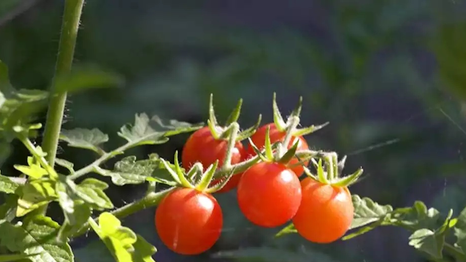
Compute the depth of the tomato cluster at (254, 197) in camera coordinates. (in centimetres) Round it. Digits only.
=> 44
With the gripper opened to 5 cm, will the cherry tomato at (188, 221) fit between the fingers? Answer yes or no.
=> yes
